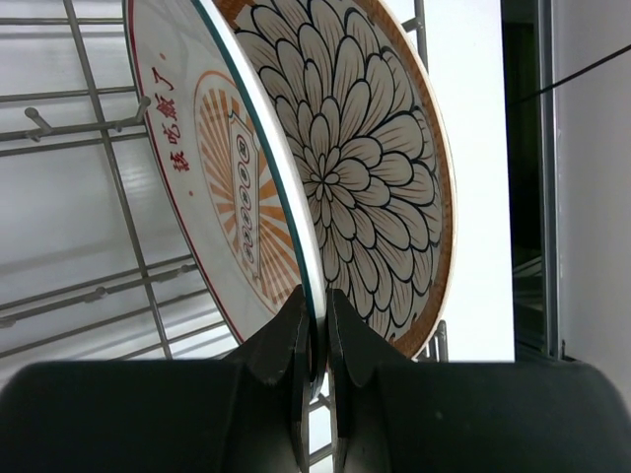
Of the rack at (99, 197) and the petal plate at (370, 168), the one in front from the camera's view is the petal plate.
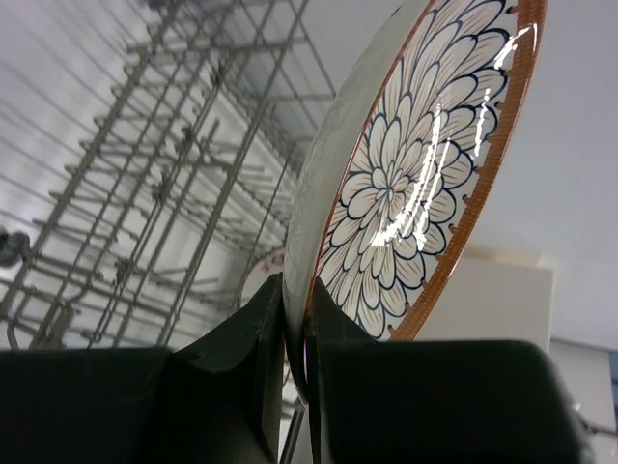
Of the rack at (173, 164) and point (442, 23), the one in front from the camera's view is point (442, 23).
